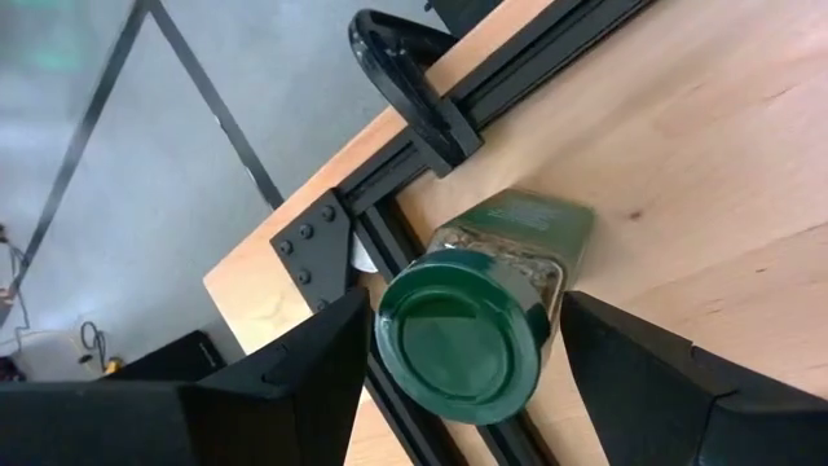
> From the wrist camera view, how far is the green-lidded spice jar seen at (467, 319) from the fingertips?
1.7 centimetres
